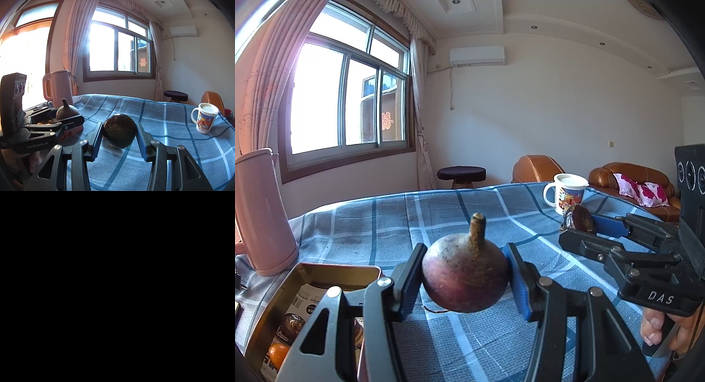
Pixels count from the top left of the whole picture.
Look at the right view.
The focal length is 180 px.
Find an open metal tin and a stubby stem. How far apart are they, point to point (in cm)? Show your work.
Open metal tin: pixel (332, 269), depth: about 17.8 cm
Stubby stem: pixel (477, 230), depth: about 8.7 cm
Gap in the image plane: about 19.8 cm
Depth gap = 17.8 - 8.7 = 9.1 cm
Straight-line distance = sqrt(gap in the image plane^2 + depth gap^2) = sqrt(19.8^2 + 9.1^2) = 21.8 cm
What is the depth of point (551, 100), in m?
2.04
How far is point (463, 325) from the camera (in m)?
0.16
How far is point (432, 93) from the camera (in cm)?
230.7
